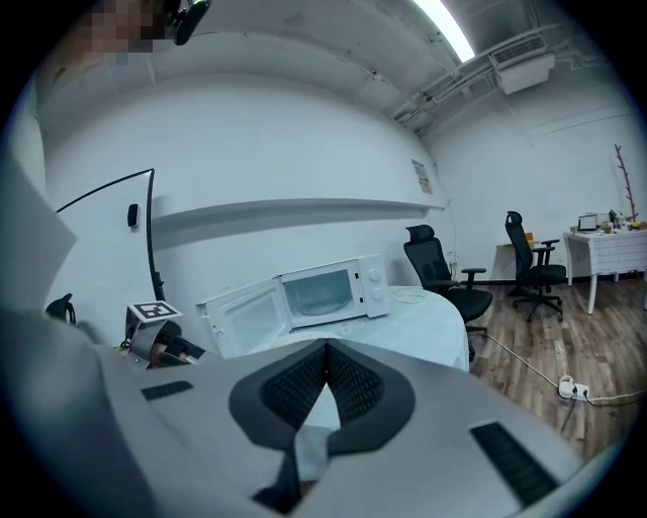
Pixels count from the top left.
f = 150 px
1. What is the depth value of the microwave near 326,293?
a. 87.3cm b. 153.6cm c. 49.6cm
a. 87.3cm
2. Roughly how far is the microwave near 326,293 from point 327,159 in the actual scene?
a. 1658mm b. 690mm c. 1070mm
c. 1070mm
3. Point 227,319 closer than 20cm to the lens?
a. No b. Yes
a. No
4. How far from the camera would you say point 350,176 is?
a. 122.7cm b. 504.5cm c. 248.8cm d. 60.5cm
a. 122.7cm
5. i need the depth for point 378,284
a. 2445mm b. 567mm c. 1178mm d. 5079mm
b. 567mm
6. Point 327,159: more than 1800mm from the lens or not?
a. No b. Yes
a. No
